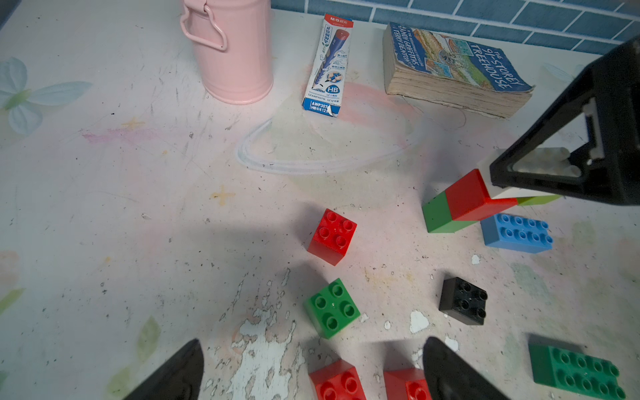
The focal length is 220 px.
Report the depth value at the green square brick @ column 332, row 307.
Maybe 6.9 inches.
camera to the red square brick @ column 332, row 235 distance pls
Close to 7.9 inches.
ok so the spot at column 68, row 366 and the spot at column 75, row 126, which one is further away from the camera in this shot
Looks like the spot at column 75, row 126.
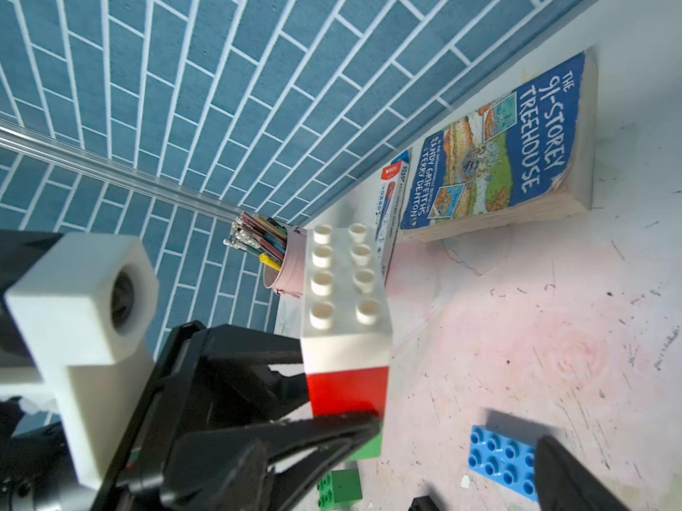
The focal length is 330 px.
Report the depth value at the paperback @ column 502, row 152.
Maybe 11.8 inches.
camera to the spot at column 161, row 137 distance pls
Close to 25.5 inches.
ok so the spot at column 276, row 66 and the spot at column 562, row 290, which one is further away from the camera in this shot
Looks like the spot at column 276, row 66.
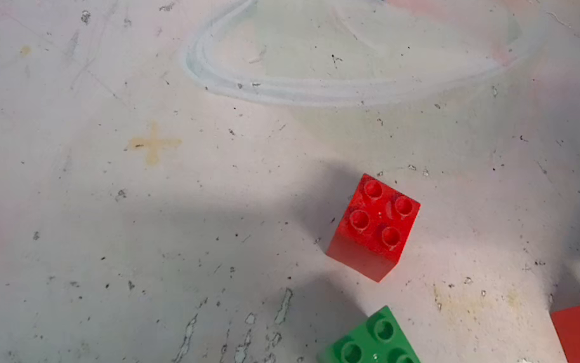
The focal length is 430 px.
Report the depth value at the green square brick @ column 372, row 362.
Maybe 6.8 inches.
camera to the spot at column 70, row 250 distance pls
Close to 9.1 inches.
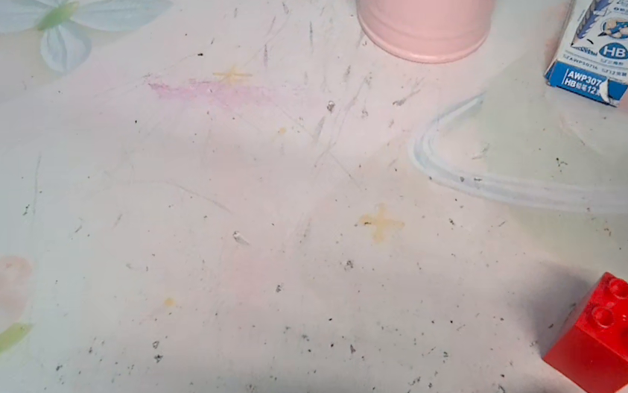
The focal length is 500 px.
Report the depth value at the spot at column 308, row 35.
Maybe 14.4 inches.
camera to the spot at column 329, row 323 distance pls
Close to 9.5 inches.
